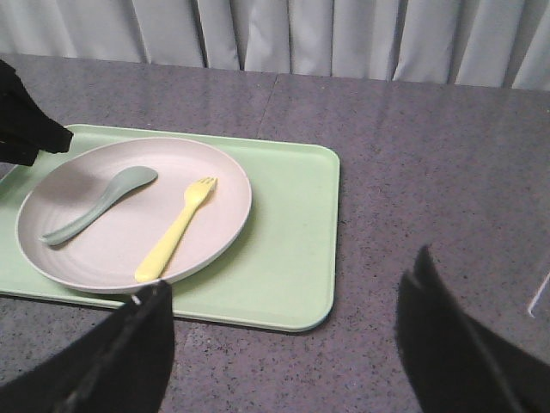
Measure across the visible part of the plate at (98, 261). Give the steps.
True size ≈ 21.9 cm
Edges: (19, 242), (250, 187)
Size in pixels = √((250 − 19)² + (242 − 187)²) = 237 px
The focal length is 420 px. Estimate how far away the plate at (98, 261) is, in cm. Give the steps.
Distance from the camera = focal length × true size / size in pixels = 420 × 21.9 / 237 = 38.8 cm
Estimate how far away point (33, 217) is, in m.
0.420
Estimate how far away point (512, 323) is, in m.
0.361
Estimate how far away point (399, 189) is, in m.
0.494
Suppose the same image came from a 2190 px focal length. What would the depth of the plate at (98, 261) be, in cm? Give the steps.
Distance from the camera = focal length × true size / size in pixels = 2190 × 21.9 / 237 = 202.4 cm
